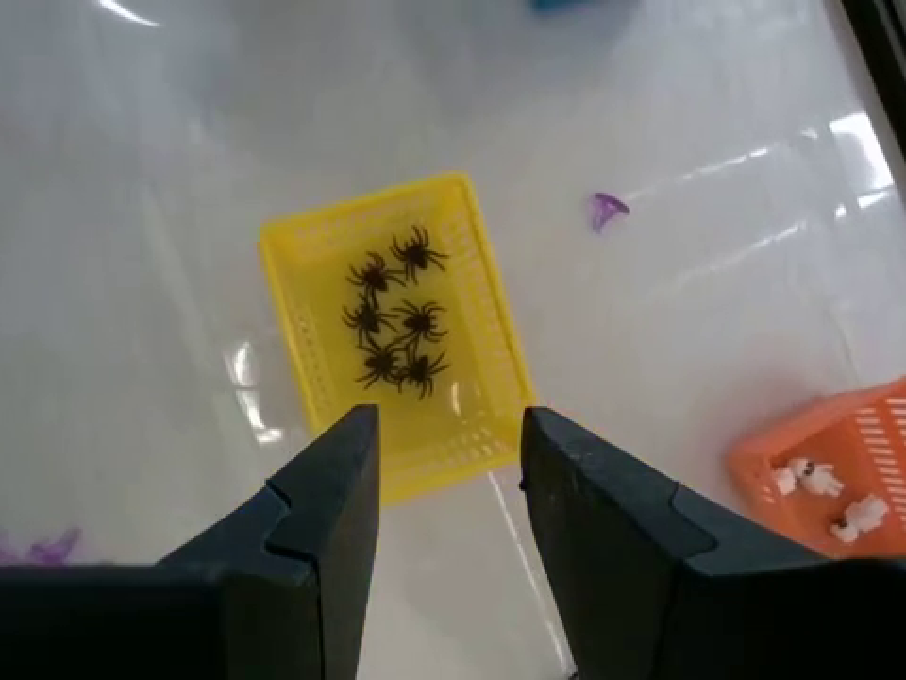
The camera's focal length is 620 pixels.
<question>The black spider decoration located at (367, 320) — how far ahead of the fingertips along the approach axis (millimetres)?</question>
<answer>The black spider decoration located at (367, 320): 244 millimetres.</answer>
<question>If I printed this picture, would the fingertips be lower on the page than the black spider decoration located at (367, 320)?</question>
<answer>Yes.</answer>
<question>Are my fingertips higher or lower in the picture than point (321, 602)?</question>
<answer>The fingertips are higher in the picture.</answer>
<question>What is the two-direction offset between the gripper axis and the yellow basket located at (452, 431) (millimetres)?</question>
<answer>In the tool frame, pointing the fingers straight at the yellow basket located at (452, 431) calls for a shift of 15 millimetres to the right and 124 millimetres down.</answer>
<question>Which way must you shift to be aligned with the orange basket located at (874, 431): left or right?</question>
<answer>My answer: right.</answer>
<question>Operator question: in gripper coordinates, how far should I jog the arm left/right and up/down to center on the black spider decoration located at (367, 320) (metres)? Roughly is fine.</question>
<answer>It's 0.03 metres to the left and 0.06 metres down.</answer>
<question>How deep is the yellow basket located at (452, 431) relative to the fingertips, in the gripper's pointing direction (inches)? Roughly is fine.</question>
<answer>9 inches ahead.</answer>
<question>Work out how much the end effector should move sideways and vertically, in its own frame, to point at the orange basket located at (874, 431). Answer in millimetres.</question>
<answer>In the gripper's frame, pointing the fingers straight at the orange basket located at (874, 431) calls for a shift of 284 millimetres to the right and 135 millimetres down.</answer>
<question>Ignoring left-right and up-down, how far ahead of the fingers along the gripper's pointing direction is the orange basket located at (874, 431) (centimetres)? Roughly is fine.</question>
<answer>Close to 24 centimetres.</answer>
